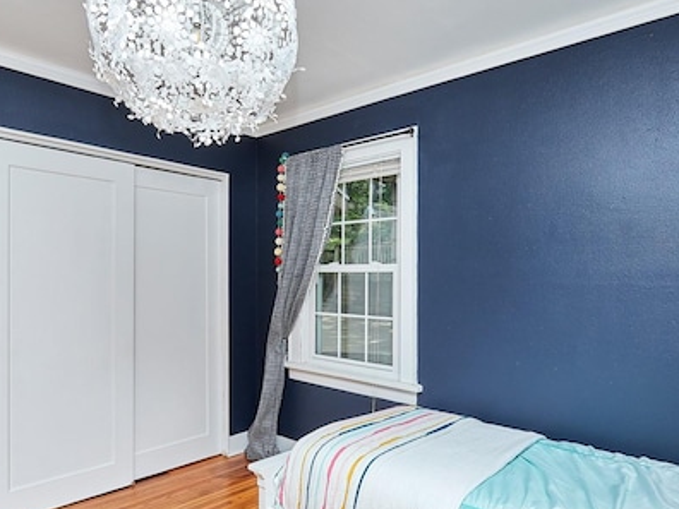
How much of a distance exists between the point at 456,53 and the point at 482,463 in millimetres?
2028

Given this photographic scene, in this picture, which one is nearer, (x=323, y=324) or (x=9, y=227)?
(x=9, y=227)

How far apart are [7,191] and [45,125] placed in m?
0.43

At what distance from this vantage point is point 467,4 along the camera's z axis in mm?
2245

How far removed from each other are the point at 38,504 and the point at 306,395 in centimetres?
175

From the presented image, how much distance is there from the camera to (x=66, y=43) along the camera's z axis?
2.41m

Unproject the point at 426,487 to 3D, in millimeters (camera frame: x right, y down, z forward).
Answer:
(297, 820, 1716)

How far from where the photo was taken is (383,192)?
3226mm

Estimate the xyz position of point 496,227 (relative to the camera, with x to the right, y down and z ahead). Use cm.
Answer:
(81, -14, 267)

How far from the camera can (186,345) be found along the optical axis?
3.33 metres

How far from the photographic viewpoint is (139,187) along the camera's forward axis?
3.09 meters

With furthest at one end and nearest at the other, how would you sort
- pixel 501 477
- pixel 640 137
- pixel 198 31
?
pixel 640 137 > pixel 501 477 > pixel 198 31

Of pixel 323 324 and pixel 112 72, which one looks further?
pixel 323 324

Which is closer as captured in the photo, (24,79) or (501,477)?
(501,477)

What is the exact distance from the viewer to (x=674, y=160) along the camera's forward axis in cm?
223

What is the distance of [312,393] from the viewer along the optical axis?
3417 mm

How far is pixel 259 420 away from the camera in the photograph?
3.46 m

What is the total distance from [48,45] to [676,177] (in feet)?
9.79

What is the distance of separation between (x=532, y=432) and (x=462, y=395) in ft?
1.41

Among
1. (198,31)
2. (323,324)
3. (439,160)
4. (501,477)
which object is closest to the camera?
(198,31)

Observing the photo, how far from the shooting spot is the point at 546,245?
2518 millimetres

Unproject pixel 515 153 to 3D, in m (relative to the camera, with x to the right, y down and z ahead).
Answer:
(0.88, -0.51, 2.63)

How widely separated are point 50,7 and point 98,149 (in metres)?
0.90
